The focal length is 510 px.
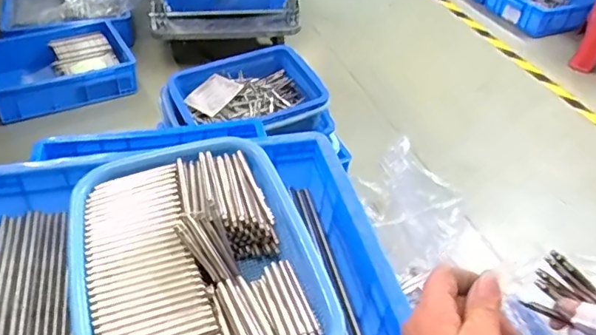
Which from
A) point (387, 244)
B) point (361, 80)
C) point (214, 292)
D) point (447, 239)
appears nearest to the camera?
point (214, 292)

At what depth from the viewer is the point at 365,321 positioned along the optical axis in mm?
505

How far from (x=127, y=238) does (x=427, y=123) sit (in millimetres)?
1164

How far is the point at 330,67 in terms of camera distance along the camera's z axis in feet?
5.466

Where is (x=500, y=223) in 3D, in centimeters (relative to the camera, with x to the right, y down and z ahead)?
(57.5, 16.2, 147.1)

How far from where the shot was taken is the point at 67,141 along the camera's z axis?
871mm

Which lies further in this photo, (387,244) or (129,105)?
(129,105)

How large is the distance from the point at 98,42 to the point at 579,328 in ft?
4.838

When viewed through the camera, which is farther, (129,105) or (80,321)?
(129,105)

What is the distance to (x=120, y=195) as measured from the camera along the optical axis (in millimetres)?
514

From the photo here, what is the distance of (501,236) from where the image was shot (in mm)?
1472

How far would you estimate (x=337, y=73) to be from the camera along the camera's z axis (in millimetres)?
1653

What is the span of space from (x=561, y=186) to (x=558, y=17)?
26.22 inches

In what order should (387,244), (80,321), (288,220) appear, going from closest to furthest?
(80,321)
(288,220)
(387,244)

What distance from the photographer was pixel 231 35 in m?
1.582

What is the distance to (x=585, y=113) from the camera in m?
1.543

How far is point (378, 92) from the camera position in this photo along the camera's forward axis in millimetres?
1538

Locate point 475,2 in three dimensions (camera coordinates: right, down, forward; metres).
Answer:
(0.659, -0.613, 1.954)

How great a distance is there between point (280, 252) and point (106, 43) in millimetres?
1254

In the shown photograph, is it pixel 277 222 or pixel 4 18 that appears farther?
pixel 4 18

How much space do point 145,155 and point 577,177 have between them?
1.225m

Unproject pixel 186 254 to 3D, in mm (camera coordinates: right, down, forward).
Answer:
(-104, 81, 463)

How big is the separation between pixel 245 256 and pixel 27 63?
1.356 metres
